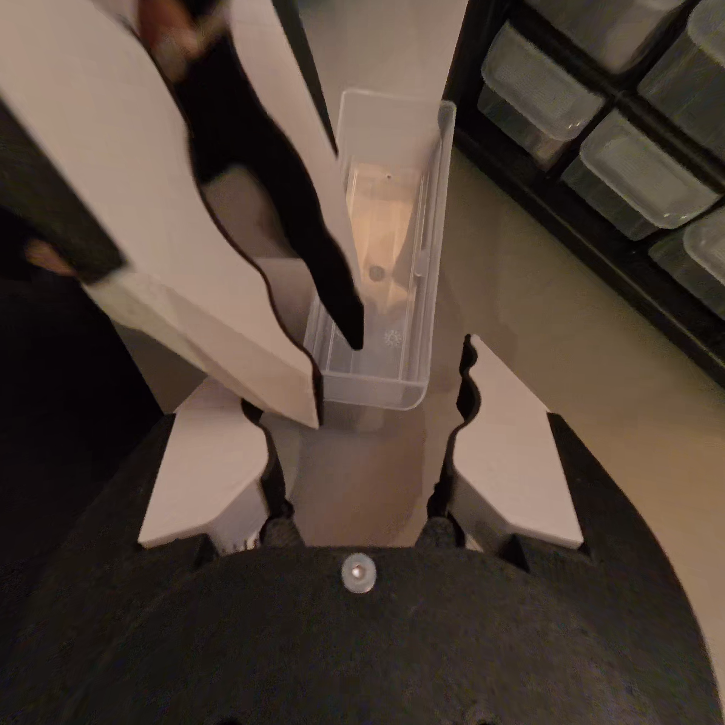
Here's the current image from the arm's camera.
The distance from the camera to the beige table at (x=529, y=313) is 17.6 centimeters.
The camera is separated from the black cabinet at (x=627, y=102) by 11.8 centimeters.
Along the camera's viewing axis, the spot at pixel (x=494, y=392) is 9.5 centimeters out.
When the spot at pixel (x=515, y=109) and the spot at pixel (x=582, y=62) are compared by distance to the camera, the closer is the spot at pixel (x=582, y=62).
